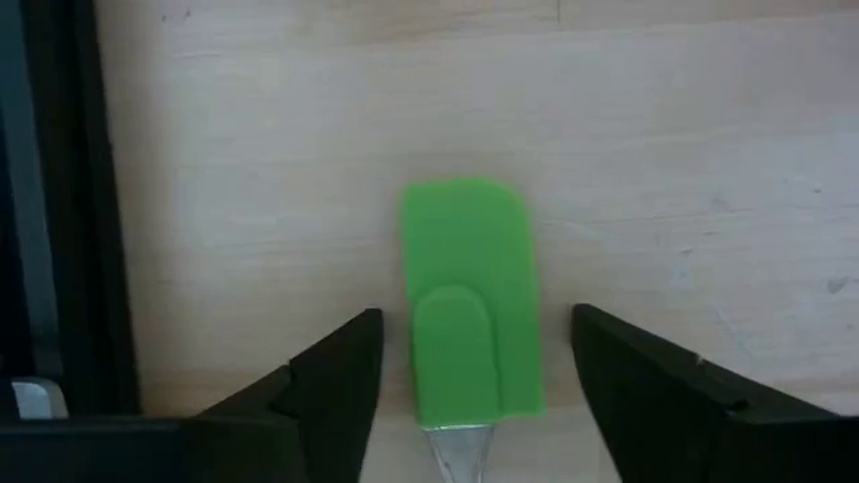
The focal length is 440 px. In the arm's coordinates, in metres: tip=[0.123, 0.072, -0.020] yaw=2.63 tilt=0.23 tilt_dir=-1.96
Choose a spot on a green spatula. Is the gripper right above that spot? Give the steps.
Green spatula: at (466, 240)
Where the gripper would land: (473, 321)
Error right in the picture: about -0.001 m
Error up in the picture: about 0.021 m
Picture right, in the arm's axes = (cos(yaw), sin(yaw)) = (cos(2.63), sin(2.63)) = (-0.872, 0.490)
Picture up, in the arm's axes = (-sin(yaw), cos(yaw)) = (-0.490, -0.872)
Move = error right * picture right + error up * picture up = -0.001 * (-0.872, 0.490) + 0.021 * (-0.490, -0.872) = (-0.009, -0.019) m
New position = tip + move = (0.123, 0.072) + (-0.009, -0.019) = (0.114, 0.053) m
Distance to move = sqrt((-0.009)^2 + (-0.019)^2) = 0.021 m
Lined up (within 0.02 m)? 0.021 >= 0.02, so no
